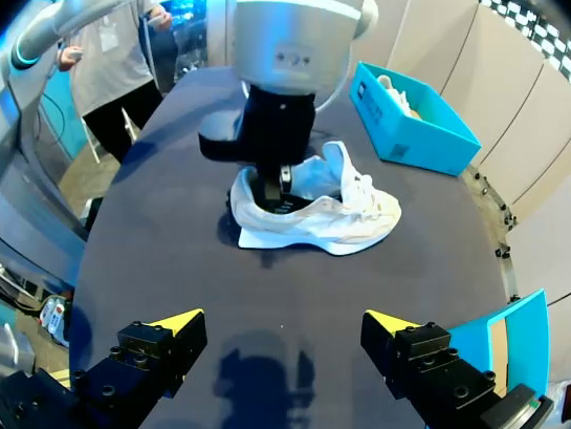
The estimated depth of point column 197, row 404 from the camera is 0.203 metres.
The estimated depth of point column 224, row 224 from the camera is 0.364 metres.
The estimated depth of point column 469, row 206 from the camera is 0.468 metres.
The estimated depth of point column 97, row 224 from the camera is 0.336 metres.
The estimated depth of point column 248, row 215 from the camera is 0.287 metres.
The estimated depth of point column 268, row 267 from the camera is 0.330 metres.
